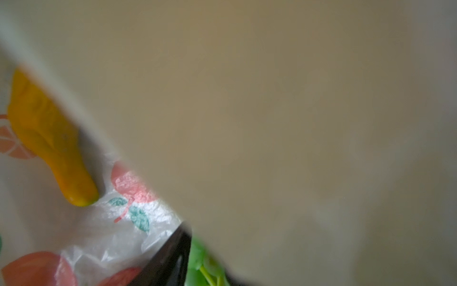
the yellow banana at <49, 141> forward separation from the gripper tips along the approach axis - 2 cm
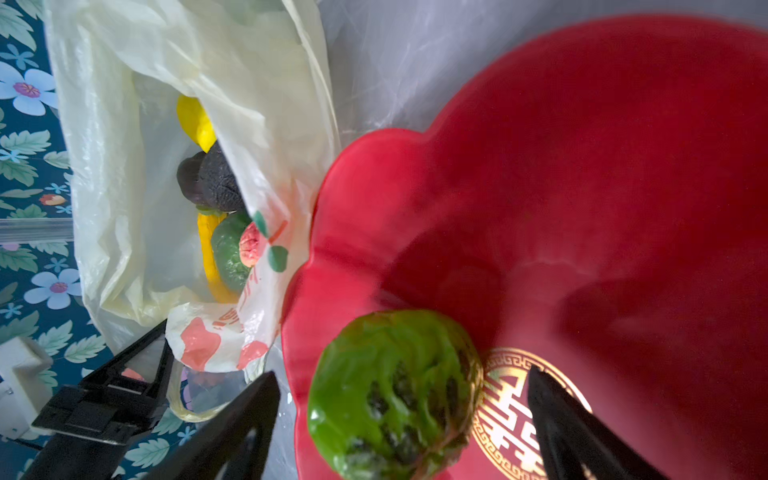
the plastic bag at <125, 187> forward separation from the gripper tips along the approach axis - 16 cm
